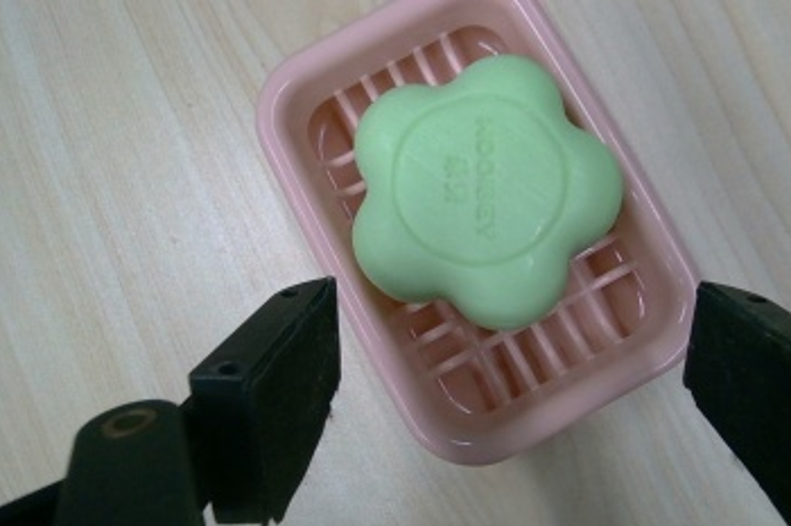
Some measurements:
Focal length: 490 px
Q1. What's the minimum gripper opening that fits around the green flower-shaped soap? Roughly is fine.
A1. 6cm

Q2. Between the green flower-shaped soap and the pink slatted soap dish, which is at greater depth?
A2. the pink slatted soap dish

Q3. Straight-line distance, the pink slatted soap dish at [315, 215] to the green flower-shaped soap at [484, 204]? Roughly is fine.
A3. 5cm

